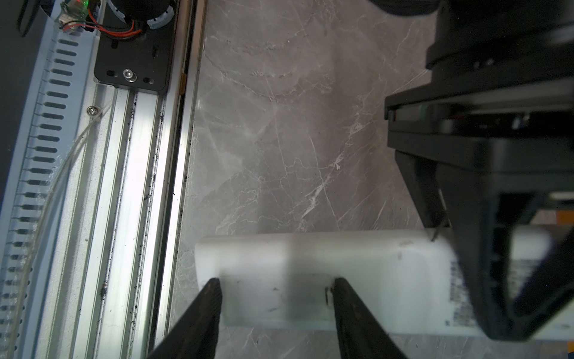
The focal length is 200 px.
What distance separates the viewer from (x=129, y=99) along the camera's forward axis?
0.755 ft

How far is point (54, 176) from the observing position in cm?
20.2

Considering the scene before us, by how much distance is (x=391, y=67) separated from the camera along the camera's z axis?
335 mm

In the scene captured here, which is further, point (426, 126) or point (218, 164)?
point (218, 164)

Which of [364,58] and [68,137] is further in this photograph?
[364,58]

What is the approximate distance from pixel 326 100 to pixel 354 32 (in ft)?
0.413

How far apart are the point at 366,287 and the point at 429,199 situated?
0.050 m

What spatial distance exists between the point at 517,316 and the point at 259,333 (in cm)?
23.2

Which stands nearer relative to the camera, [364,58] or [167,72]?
[167,72]

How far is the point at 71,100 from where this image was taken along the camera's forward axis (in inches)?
8.40

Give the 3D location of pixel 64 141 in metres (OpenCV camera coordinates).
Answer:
(-0.223, -0.031, 0.208)

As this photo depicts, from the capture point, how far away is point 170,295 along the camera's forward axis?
22.0 cm

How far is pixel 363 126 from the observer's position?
0.308 meters

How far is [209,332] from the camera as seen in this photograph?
0.080 meters

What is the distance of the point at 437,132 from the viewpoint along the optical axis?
75mm

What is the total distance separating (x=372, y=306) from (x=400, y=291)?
1.4 cm

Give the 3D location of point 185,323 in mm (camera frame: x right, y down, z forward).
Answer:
(-32, 47, 68)

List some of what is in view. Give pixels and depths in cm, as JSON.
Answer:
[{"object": "aluminium rail", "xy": [140, 186], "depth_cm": 22.4}, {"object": "faint rectangular cover panel", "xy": [276, 298], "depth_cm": 10.0}]
